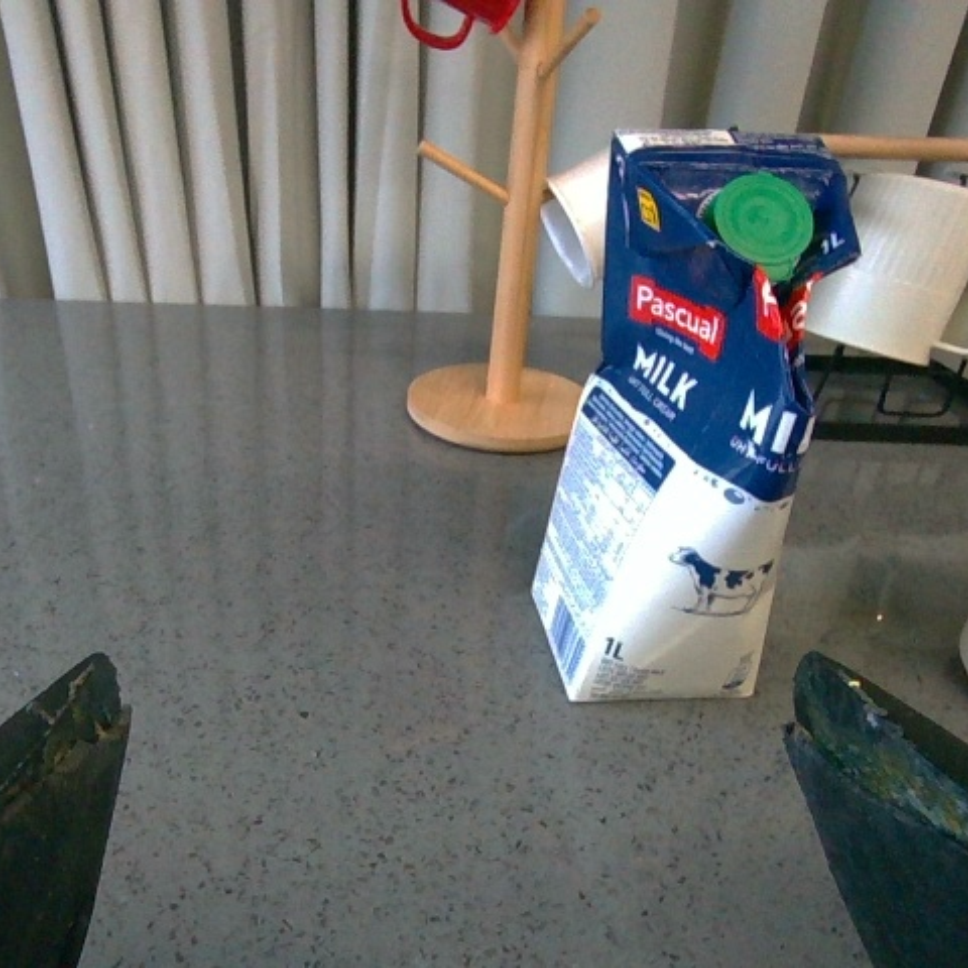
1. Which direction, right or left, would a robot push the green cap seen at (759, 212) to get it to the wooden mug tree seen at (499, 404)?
left
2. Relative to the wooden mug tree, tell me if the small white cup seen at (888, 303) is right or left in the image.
right
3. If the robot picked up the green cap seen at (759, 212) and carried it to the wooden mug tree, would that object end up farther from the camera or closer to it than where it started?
farther
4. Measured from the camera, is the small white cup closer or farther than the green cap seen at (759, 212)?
farther
